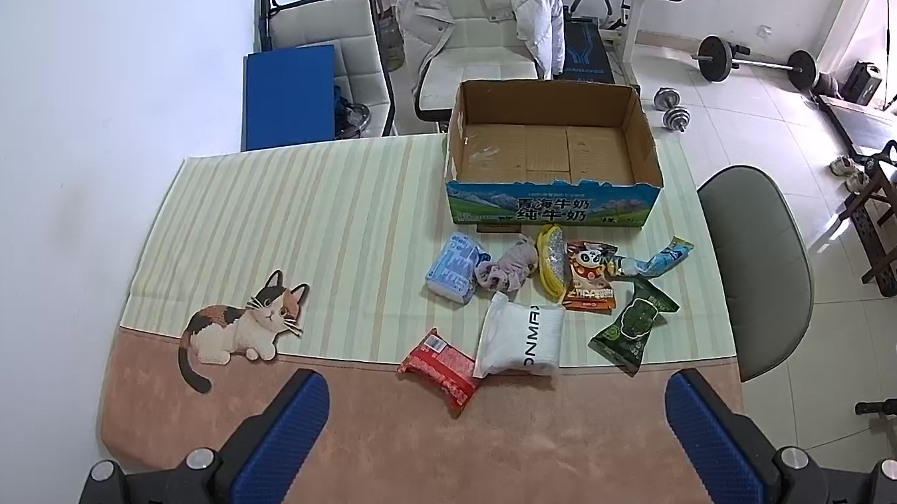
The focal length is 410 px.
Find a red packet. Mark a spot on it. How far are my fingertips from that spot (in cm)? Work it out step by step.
Where the fingertips would meet: at (493, 355), depth ≈ 13.1 cm
Red packet: at (440, 374), depth ≈ 52.9 cm
Ahead = object depth − fingertip depth = 52.9 − 13.1 = 39.8 cm
Right of the fingertips ≈ -7.2 cm
Down from the fingertips ≈ 13.5 cm
Straight-line distance = √(ahead² + right² + down²) = √(39.8² + (-7.2)² + 13.5²) = 42.6 cm
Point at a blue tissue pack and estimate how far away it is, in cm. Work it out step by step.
Position in the image: (451, 265)
Edges: (443, 297), (472, 238)
Size in pixels = √((472 − 443)² + (297 − 238)²) = 66 px
Actual size ≈ 9.8 cm
Depth = focal length × actual size ÷ size in pixels = 410 × 9.8 ÷ 66 = 60.9 cm
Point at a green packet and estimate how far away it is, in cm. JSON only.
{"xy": [634, 333], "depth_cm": 56.3}
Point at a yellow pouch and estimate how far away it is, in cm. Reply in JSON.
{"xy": [551, 257], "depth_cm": 62.3}
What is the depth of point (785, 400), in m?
1.14
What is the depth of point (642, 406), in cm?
52.6
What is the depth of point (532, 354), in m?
0.53
